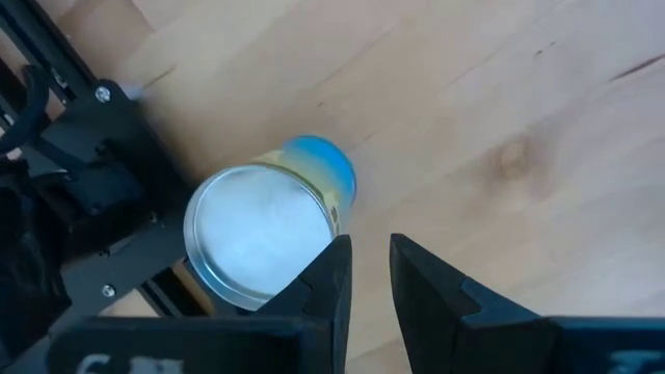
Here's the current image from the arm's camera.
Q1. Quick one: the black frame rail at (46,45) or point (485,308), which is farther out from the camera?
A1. The black frame rail at (46,45).

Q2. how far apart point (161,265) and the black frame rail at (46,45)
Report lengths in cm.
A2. About 17 centimetres.

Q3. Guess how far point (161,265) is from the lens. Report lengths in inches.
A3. About 10 inches.

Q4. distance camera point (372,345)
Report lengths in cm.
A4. About 27 centimetres.

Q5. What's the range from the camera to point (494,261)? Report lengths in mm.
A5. About 234 millimetres.

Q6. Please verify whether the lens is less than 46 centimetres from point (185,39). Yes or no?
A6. Yes.

